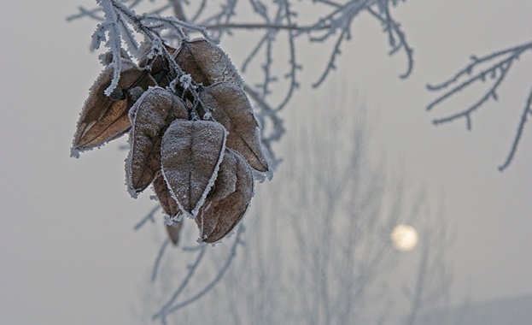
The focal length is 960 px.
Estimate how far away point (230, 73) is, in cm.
41.6
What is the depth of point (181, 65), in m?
0.416
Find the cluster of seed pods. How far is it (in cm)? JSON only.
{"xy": [180, 133], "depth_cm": 37.6}
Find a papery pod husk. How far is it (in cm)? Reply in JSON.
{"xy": [149, 135], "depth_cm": 37.8}
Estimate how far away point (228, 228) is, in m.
0.387
